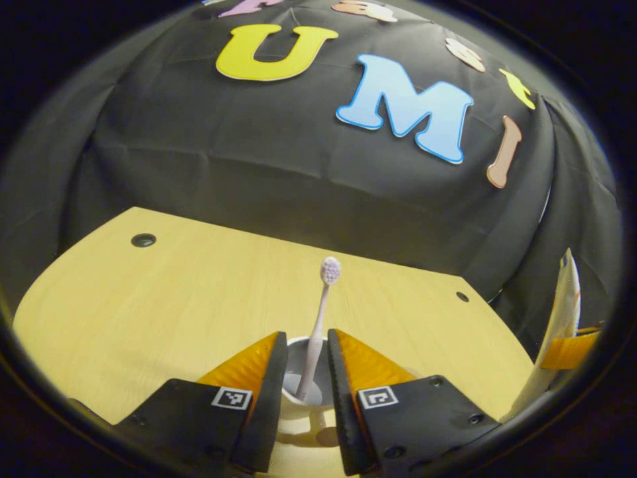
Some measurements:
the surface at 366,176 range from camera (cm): 50.6
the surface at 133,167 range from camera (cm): 39.4
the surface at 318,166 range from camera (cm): 48.6
